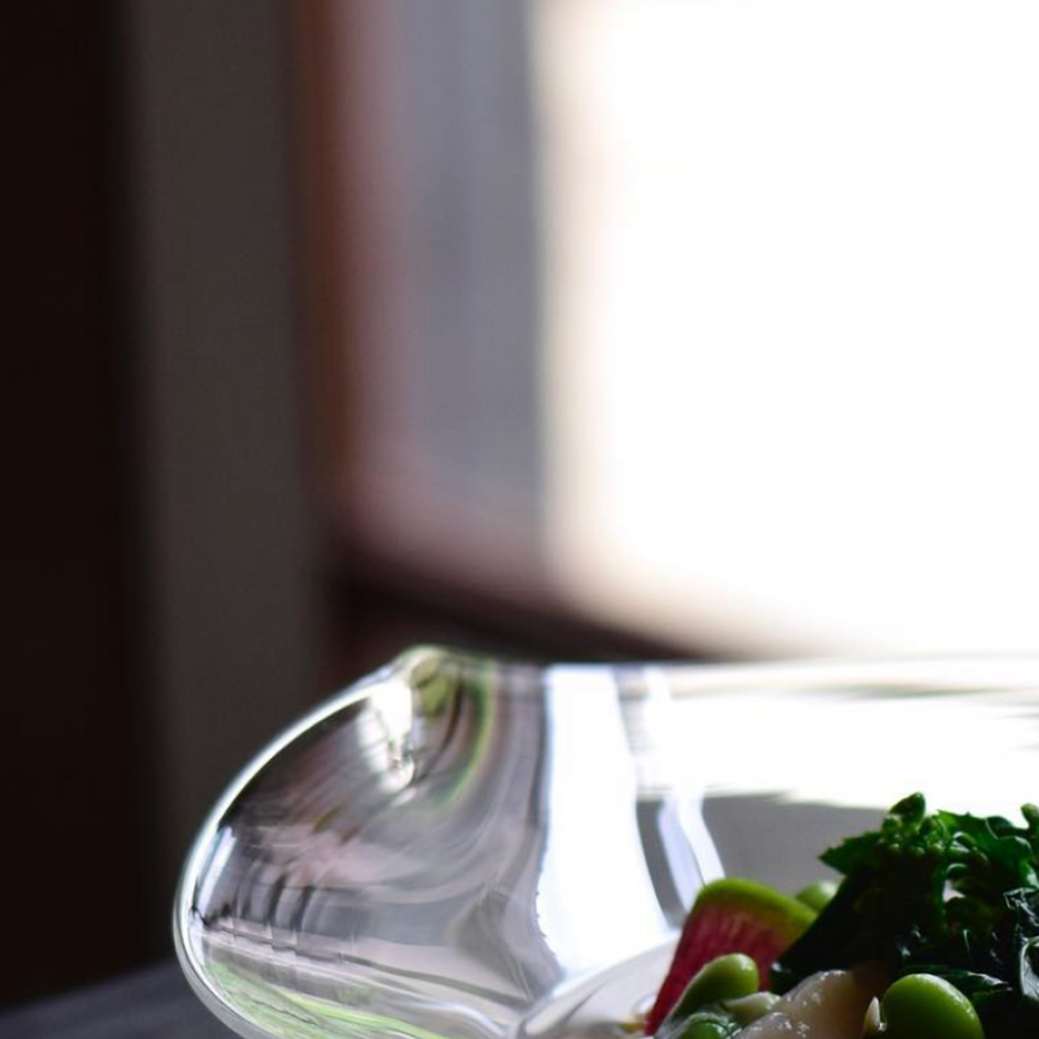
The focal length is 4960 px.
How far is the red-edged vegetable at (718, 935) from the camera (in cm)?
72.7
